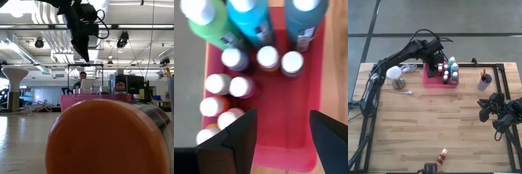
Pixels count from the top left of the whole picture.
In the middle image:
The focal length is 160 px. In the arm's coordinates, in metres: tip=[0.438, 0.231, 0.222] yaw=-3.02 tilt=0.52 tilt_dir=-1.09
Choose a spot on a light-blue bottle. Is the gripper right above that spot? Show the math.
Light-blue bottle: pixel (250, 21)
Going straight down, the gripper lands at: (295, 111)
Offset right in the image ~ -0.044 m
Offset up in the image ~ 0.106 m
Image right, in the arm's axes = (cos(yaw), sin(yaw)) = (cos(-3.02), sin(-3.02)) = (-0.993, -0.121)
Image up, in the arm's axes = (-sin(yaw), cos(yaw)) = (0.121, -0.993)
Move = offset right * image right + offset up * image up = -0.044 * (-0.993, -0.121) + 0.106 * (0.121, -0.993) = (0.057, -0.100) m
Goal = tip + move = (0.438, 0.231) + (0.057, -0.100) = (0.495, 0.131) m
Length of the move = sqrt(0.057**2 + (-0.100)**2) = 0.115 m
Lined up (within 0.02 m)? 0.115 >= 0.02, so no
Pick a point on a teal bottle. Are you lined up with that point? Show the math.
Teal bottle: pixel (305, 21)
Going straight down, the gripper lands at: (295, 111)
Offset right in the image ~ 0.019 m
Offset up in the image ~ 0.100 m
Image right, in the arm's axes = (cos(yaw), sin(yaw)) = (cos(-3.02), sin(-3.02)) = (-0.993, -0.121)
Image up, in the arm's axes = (-sin(yaw), cos(yaw)) = (0.121, -0.993)
Move = offset right * image right + offset up * image up = 0.019 * (-0.993, -0.121) + 0.100 * (0.121, -0.993) = (-0.007, -0.102) m
Goal = tip + move = (0.438, 0.231) + (-0.007, -0.102) = (0.431, 0.129) m
Length of the move = sqrt((-0.007)**2 + (-0.102)**2) = 0.102 m
Lined up (within 0.02 m)? 0.102 >= 0.02, so no
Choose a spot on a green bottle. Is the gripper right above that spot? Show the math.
Green bottle: pixel (209, 24)
Going straight down, the gripper lands at: (295, 111)
Offset right in the image ~ -0.090 m
Offset up in the image ~ 0.103 m
Image right, in the arm's axes = (cos(yaw), sin(yaw)) = (cos(-3.02), sin(-3.02)) = (-0.993, -0.121)
Image up, in the arm's axes = (-sin(yaw), cos(yaw)) = (0.121, -0.993)
Move = offset right * image right + offset up * image up = -0.090 * (-0.993, -0.121) + 0.103 * (0.121, -0.993) = (0.102, -0.091) m
Goal = tip + move = (0.438, 0.231) + (0.102, -0.091) = (0.540, 0.140) m
Length of the move = sqrt(0.102**2 + (-0.091)**2) = 0.137 m
Lined up (within 0.02 m)? 0.137 >= 0.02, so no
